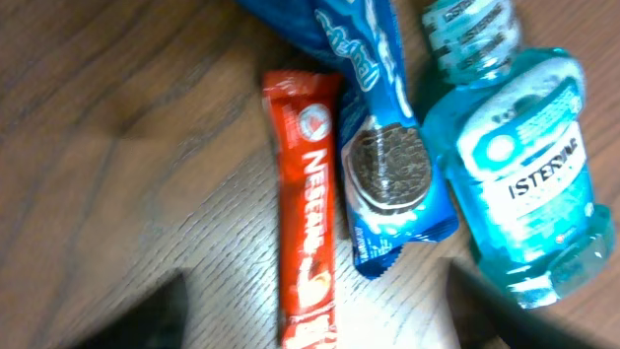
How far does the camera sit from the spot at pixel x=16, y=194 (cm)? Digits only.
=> 12.5
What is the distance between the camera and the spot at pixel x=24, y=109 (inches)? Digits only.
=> 4.7
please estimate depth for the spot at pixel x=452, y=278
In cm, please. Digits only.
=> 8.7
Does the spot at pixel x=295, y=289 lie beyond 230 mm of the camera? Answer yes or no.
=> no
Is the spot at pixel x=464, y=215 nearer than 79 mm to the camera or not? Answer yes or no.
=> no
